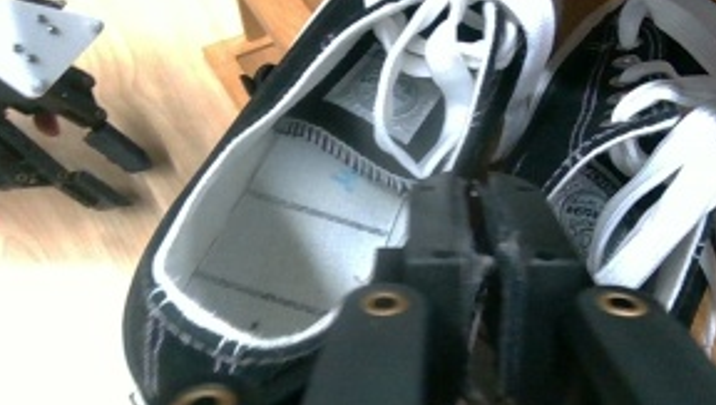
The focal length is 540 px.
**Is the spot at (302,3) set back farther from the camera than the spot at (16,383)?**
No

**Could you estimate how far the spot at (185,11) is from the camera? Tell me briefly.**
Looks like 49.4 centimeters.

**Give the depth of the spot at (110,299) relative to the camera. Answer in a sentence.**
It's about 37.7 centimeters away.

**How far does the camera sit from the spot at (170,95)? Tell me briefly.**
Around 45.3 centimeters.

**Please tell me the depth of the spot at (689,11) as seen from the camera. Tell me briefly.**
Approximately 19.4 centimeters.

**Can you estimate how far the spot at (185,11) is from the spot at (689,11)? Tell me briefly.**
roughly 42.1 centimeters

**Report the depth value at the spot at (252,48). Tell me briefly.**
Somewhere near 46.7 centimeters.

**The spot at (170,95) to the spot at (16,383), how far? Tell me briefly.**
Around 22.8 centimeters, point to point.

